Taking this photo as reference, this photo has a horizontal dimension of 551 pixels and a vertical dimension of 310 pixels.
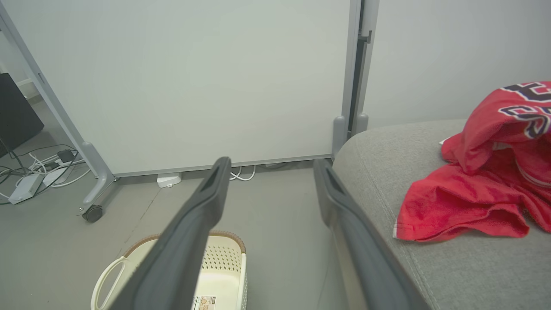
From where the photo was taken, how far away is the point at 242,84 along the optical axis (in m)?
0.67

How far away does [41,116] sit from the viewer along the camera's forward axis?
5.896 feet

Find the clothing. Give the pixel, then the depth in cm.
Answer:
(482, 190), 22.1 cm

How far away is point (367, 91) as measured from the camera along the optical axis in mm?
687

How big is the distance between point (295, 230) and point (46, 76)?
0.94 m

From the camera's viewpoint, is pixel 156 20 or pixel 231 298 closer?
pixel 231 298

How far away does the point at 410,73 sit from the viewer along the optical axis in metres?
0.65

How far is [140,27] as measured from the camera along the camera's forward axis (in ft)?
1.87

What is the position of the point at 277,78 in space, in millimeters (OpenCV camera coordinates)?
(12, -234, 659)

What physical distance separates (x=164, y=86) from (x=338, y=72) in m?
0.55

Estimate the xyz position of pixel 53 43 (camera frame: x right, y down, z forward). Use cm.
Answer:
(-65.6, -32.5, 58.3)

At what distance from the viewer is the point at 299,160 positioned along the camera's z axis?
0.85 meters

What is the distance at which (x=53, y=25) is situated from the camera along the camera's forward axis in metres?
0.56

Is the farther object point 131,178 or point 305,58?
point 131,178

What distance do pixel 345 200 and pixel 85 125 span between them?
0.98 m

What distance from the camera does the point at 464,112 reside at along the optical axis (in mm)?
723

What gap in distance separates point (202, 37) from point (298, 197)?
0.60 m

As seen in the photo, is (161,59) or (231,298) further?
(161,59)
